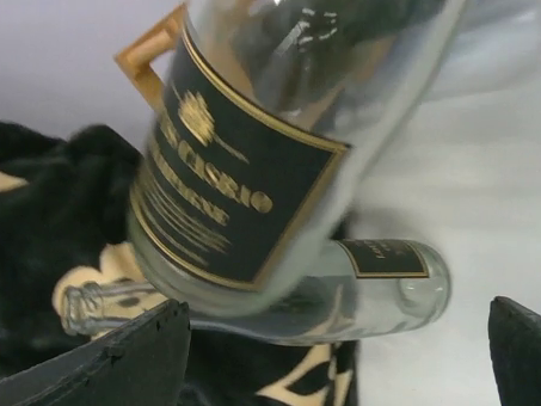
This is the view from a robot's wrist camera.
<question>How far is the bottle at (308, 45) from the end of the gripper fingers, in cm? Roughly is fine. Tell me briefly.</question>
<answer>Around 8 cm, I'd say.</answer>
